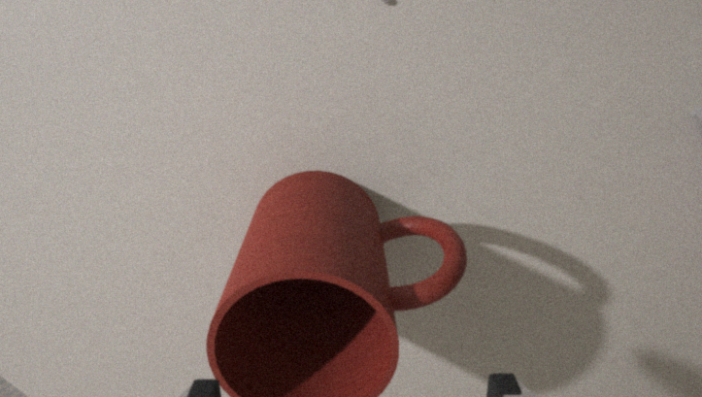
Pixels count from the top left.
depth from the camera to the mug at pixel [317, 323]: 26 centimetres
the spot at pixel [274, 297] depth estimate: 26 centimetres
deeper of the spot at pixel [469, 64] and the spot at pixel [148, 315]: The spot at pixel [148, 315]
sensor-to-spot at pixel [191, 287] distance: 30 centimetres
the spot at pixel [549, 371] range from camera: 32 centimetres
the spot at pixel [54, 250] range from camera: 28 centimetres
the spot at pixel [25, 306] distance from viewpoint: 30 centimetres
